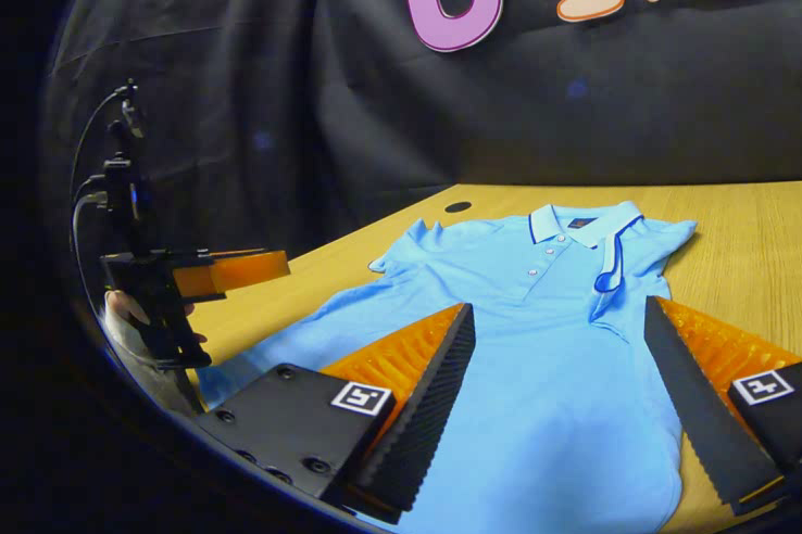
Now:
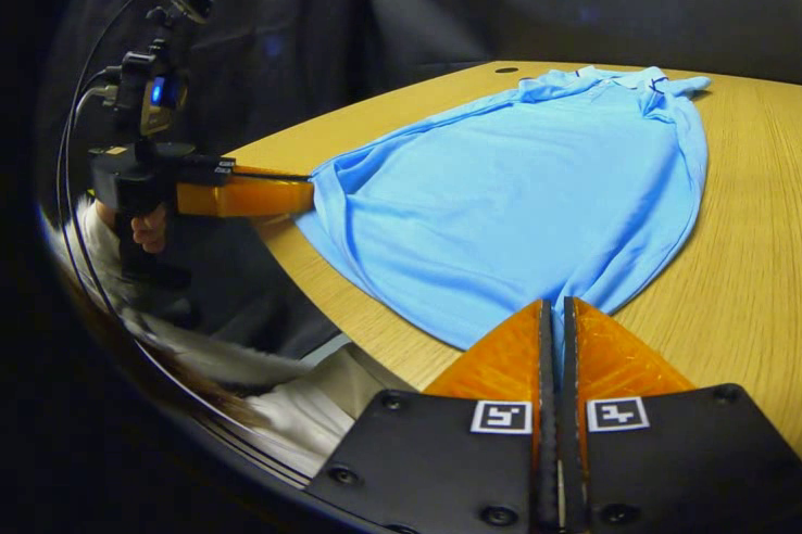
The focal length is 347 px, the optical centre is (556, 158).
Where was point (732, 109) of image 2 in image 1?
[729, 277]
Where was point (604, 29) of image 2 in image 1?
[565, 144]
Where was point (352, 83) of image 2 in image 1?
[311, 219]
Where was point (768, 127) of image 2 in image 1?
[778, 316]
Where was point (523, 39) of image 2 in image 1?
[479, 163]
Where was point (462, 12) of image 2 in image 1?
[408, 131]
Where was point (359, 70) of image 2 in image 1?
[316, 203]
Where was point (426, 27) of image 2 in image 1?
[378, 149]
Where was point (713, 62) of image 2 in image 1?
[705, 171]
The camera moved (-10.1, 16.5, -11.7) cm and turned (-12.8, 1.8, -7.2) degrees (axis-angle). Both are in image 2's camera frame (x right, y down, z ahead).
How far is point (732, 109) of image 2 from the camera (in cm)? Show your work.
Match in image 1: (729, 277)
Lens distortion: too large to triangulate
Depth ≈ 44.3 cm
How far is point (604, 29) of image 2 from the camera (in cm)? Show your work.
Match in image 1: (565, 144)
Lens distortion: too large to triangulate
Depth ≈ 74.8 cm
